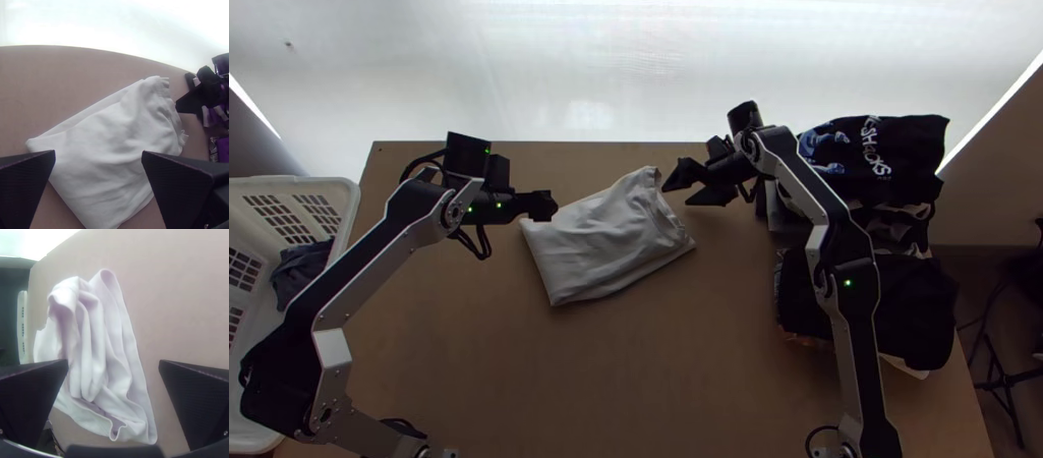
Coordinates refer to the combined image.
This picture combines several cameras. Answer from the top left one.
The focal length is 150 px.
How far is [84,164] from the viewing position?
0.618 feet

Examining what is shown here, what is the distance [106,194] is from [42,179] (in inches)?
5.63

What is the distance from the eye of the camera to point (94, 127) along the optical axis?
21.7 cm

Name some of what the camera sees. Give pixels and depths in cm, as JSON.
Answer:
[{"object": "shirt", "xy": [113, 139], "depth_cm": 22.0}]

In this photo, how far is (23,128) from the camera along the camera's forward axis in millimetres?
208

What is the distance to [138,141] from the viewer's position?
24.2 centimetres

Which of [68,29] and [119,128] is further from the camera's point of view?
[68,29]

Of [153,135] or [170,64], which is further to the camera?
[170,64]

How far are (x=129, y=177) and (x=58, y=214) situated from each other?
0.133 m

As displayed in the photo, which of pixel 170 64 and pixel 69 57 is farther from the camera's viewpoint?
pixel 170 64

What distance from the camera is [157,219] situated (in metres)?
0.254

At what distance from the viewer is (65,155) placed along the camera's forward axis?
7.37 inches

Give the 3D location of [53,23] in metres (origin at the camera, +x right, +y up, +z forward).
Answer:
(-0.170, 0.272, 0.343)

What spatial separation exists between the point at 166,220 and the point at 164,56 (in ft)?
2.027

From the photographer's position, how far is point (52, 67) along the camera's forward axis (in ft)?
0.904

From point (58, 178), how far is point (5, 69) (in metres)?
0.237

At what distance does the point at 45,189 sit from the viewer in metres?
0.191

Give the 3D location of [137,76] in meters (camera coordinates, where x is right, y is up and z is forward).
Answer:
(0.062, 0.100, 0.378)
